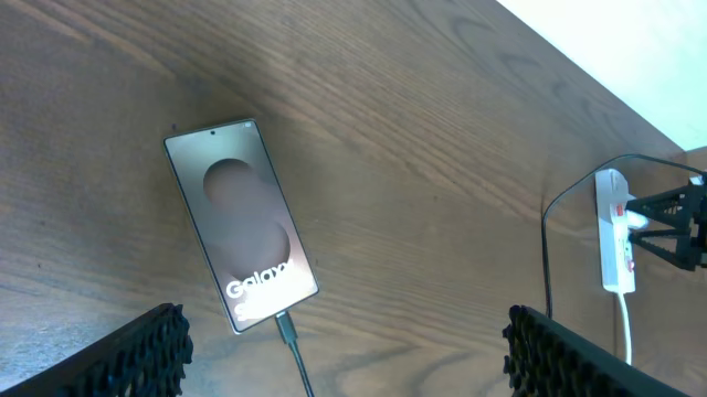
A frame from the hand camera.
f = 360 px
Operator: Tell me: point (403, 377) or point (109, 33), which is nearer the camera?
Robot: point (109, 33)
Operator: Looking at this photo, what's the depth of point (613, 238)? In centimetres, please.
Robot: 57.5
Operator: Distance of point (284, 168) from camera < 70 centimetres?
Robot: yes
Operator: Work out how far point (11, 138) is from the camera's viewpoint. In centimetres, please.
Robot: 23.1
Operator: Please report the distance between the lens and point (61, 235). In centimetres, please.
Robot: 23.4
